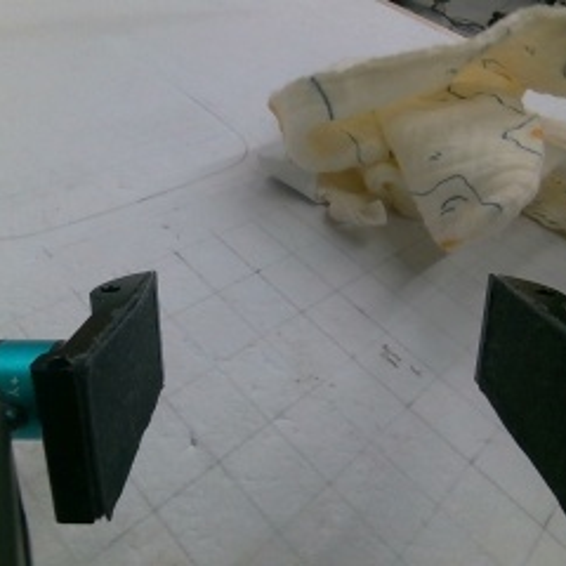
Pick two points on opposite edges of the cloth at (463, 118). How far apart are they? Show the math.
Real span ~ 7.3 cm
Endpoints: (458, 44), (472, 239)
Span in the image = sqrt((472 - 458)**2 + (239 - 44)**2) = 196 px
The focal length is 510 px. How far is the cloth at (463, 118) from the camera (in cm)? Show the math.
Depth = focal length * real span / span in the image = 510 * 7.3 / 196 = 19.0 cm
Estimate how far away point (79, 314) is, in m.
0.161
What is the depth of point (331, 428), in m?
0.152
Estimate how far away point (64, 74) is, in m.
0.273
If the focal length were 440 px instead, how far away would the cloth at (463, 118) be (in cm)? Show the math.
Depth = focal length * real span / span in the image = 440 * 7.3 / 196 = 16.4 cm
